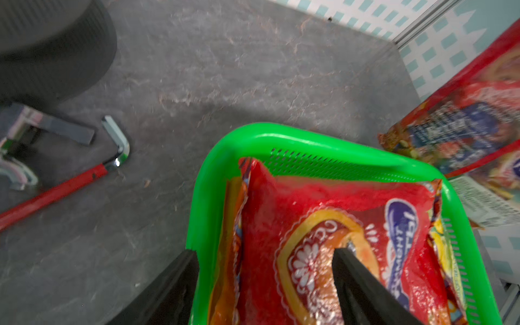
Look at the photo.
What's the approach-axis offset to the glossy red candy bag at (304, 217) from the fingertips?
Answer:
Roughly 2.6 centimetres.
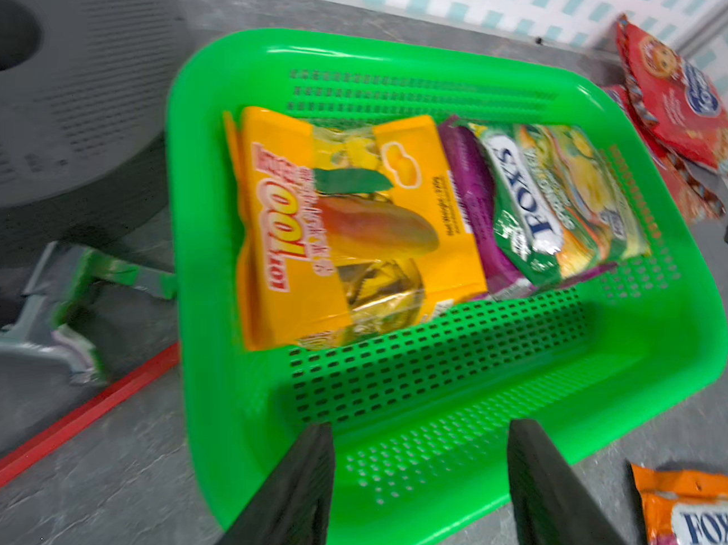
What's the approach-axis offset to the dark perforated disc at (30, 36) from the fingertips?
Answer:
Roughly 18.9 centimetres.
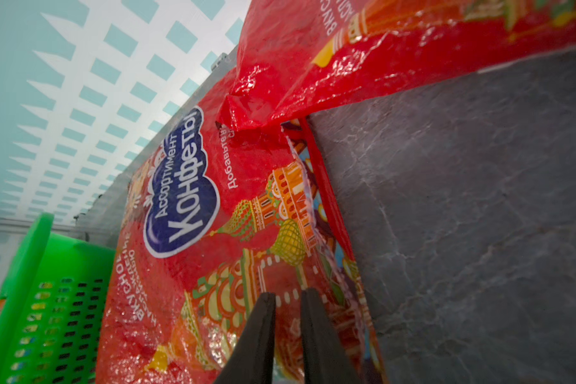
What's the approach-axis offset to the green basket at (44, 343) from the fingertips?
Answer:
Roughly 3.7 centimetres.
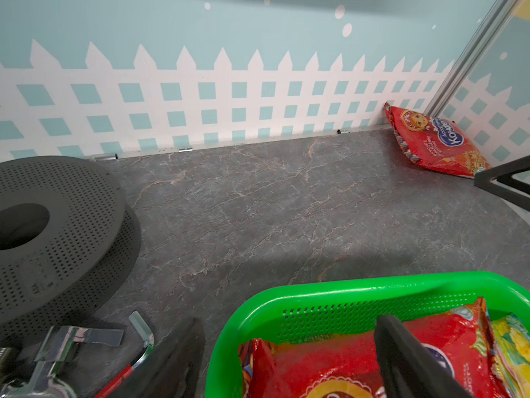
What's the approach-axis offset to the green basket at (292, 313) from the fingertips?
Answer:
Roughly 9.4 centimetres.
